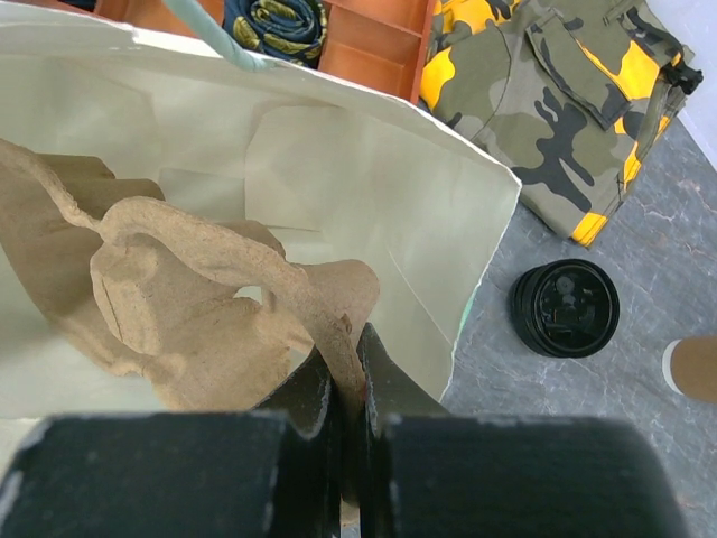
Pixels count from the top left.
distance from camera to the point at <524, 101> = 17.0 inches
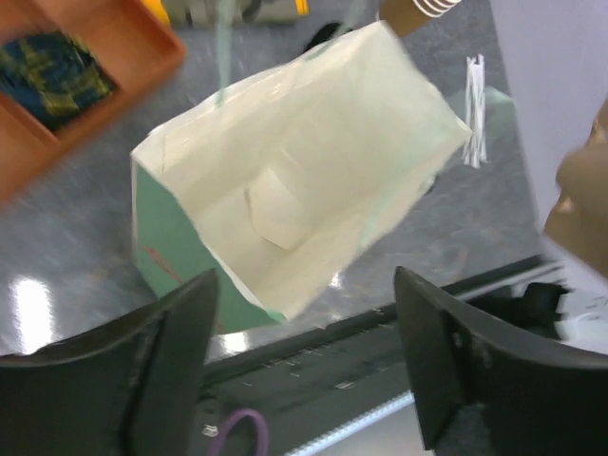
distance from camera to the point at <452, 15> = 30.5 inches
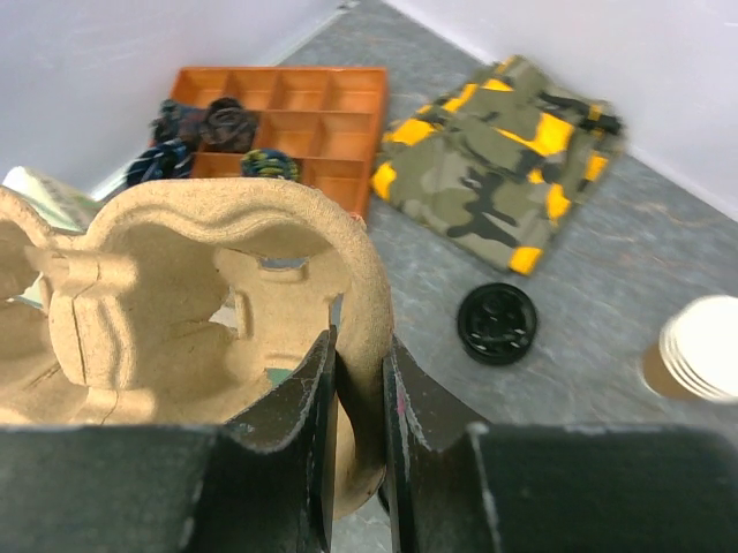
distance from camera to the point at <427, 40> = 29.9 inches
